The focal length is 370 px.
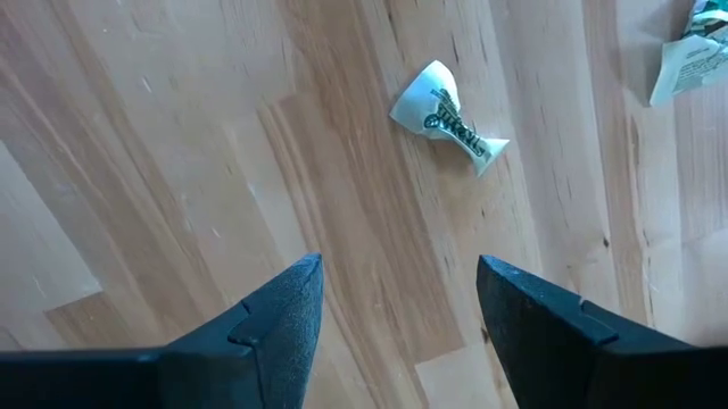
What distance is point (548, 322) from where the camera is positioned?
7.1 centimetres

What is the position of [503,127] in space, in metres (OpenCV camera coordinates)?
(0.068, -0.040, 0.189)

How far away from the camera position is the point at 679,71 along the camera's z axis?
0.184 metres

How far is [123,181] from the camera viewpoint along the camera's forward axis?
0.171m

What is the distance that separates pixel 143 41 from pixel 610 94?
0.224 meters

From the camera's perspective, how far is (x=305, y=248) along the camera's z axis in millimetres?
194

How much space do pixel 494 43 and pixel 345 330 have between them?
169 mm

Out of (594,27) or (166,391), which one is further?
(594,27)

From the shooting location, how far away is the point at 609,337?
0.199 feet

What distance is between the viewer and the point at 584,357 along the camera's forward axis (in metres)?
0.062

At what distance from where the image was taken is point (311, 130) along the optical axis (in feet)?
0.579

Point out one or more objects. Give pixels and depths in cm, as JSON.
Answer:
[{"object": "twisted sachet", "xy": [448, 117], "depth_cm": 17.3}]

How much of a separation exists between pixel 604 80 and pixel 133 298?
267 mm

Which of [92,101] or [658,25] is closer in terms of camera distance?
[92,101]

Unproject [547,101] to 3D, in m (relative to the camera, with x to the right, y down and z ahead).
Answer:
(0.091, -0.054, 0.188)

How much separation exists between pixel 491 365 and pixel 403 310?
2.95 inches

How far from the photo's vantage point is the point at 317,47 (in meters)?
0.166

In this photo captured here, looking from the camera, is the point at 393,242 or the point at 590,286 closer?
the point at 393,242
